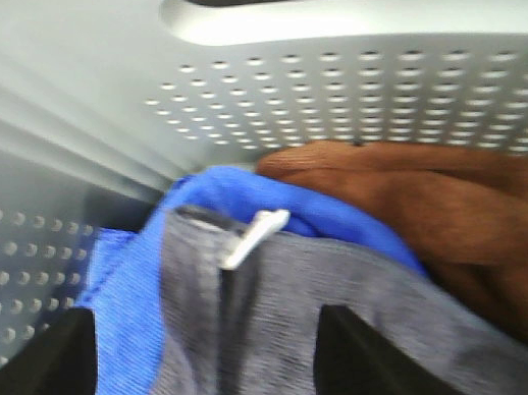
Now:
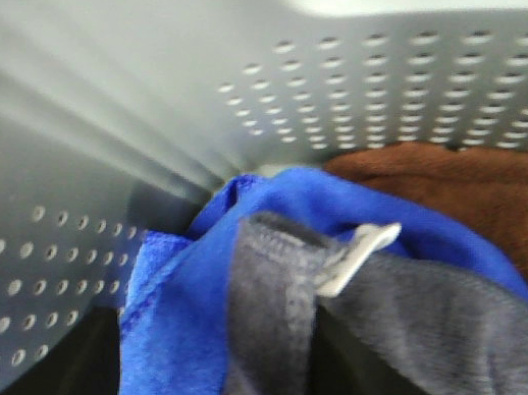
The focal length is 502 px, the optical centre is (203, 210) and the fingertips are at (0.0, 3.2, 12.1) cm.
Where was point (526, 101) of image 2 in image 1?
[393, 102]
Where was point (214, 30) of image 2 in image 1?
[126, 57]
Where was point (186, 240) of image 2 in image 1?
[132, 234]
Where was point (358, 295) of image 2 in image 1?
[267, 270]
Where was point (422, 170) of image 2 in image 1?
[331, 164]
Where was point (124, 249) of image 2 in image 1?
[80, 245]
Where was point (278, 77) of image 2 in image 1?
[192, 92]
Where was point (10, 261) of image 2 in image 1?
out of view
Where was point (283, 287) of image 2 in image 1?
[195, 263]
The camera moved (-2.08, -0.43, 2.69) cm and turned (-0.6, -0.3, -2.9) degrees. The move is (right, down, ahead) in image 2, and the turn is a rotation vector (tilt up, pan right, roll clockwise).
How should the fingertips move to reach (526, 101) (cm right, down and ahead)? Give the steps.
Match in image 1: (393, 102)
Lens distortion: small
Corrected for the turn = (393, 102) rotated by (0.6, 0.3, 2.9) degrees = (402, 106)
Parallax in x = 402 - 526 = -124 px
Pixels from centre = 402 - 203 = 199 px
Depth = (focal length · move right - pixels from centre · move ahead) / parallax = (502 · (-2.08) - 199 · 2.69) / (-124) = (-1044.16 - 535.31) / (-124) = -1579.47 / (-124) = 12.7 cm
Right of the camera = (x - centre x) · depth / focal length = (526 - 203) · 12.7 / 502 = 8.2 cm
Down from the camera = (y - centre y) · depth / focal length = (101 - 210) · 12.7 / 502 = -2.8 cm
From the fingertips = (right, down, depth) - fingertips = (8.2, -2.8, 12.7) - (0.0, 3.2, 12.1) = (8.2, -6.0, 0.6) cm
Between the fingers? no
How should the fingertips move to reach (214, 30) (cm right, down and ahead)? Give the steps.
Match in image 1: (126, 57)
Lens distortion: small
Corrected for the turn = (126, 57) rotated by (0.6, 0.3, 2.9) degrees = (136, 48)
Parallax in x = 136 - 214 = -78 px
Pixels from centre = 136 - 203 = -67 px
Depth = (focal length · move right - pixels from centre · move ahead) / parallax = (502 · (-2.08) - (-67) · 2.69) / (-78) = (-1044.16 - (-180.23)) / (-78) = -863.93 / (-78) = 11.1 cm
Right of the camera = (x - centre x) · depth / focal length = (214 - 203) · 11.1 / 502 = 0.2 cm
Down from the camera = (y - centre y) · depth / focal length = (30 - 210) · 11.1 / 502 = -4.0 cm
From the fingertips = (right, down, depth) - fingertips = (0.2, -4.0, 11.1) - (0.0, 3.2, 12.1) = (0.2, -7.2, -1.0) cm
Between the fingers? no
